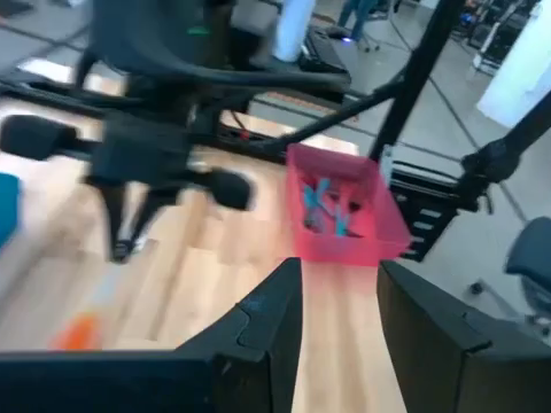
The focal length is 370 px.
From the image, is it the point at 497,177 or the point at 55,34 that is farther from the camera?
the point at 55,34

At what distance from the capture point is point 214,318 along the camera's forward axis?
476 mm

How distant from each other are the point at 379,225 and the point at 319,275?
0.182 metres

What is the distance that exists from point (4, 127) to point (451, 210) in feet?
2.635

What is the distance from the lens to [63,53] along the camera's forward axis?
2862mm

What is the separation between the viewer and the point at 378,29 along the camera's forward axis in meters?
4.680

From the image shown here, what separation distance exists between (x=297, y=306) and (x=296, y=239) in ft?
1.699

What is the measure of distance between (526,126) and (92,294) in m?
0.788

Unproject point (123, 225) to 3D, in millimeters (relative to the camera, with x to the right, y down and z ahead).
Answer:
(-127, 16, 325)

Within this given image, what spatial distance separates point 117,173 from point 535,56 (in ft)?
15.773

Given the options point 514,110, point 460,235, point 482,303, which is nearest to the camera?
point 482,303

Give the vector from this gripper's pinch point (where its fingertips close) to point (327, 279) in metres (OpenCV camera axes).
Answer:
(0.063, 0.093, 0.464)

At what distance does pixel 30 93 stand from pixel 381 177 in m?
0.687

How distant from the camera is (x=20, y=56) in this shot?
2.674 m

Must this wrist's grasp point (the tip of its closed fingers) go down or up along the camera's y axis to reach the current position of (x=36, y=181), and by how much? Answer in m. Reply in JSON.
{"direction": "up", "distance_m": 0.057}

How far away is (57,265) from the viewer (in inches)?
19.08

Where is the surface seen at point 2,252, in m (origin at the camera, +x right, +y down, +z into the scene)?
(-0.332, 0.057, 0.481)

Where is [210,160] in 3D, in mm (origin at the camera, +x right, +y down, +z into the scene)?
(-124, -90, 741)

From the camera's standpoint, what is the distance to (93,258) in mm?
505

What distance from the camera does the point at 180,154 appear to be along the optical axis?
262 millimetres

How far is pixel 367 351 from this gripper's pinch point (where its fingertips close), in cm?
43.0

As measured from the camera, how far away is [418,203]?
0.805m

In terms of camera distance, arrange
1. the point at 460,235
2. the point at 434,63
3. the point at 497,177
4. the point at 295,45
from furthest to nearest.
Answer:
the point at 460,235 > the point at 295,45 > the point at 497,177 > the point at 434,63

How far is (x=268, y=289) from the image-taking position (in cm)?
8.4

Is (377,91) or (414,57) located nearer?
(414,57)

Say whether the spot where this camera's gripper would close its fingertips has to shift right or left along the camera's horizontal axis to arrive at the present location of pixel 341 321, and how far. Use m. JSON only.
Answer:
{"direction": "right", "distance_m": 0.074}

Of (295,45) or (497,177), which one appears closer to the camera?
(497,177)
